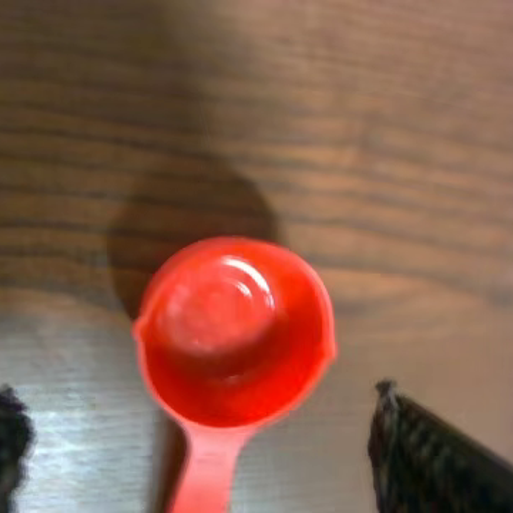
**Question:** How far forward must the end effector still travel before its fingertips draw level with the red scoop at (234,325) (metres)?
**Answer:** 0.078 metres

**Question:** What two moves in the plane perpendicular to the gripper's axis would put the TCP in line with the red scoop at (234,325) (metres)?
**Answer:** 0.013 metres right, then 0.030 metres down

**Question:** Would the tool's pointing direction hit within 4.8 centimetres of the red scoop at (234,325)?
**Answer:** Yes

